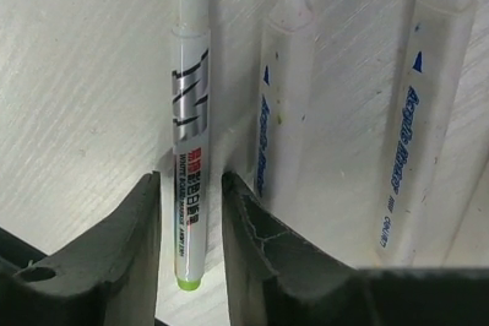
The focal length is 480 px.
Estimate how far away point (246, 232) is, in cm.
9.6
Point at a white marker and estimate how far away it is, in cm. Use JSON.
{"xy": [444, 16], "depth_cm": 10.2}
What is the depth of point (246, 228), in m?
0.098
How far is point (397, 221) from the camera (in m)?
0.136
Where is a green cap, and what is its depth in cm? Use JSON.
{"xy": [188, 286], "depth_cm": 16.9}
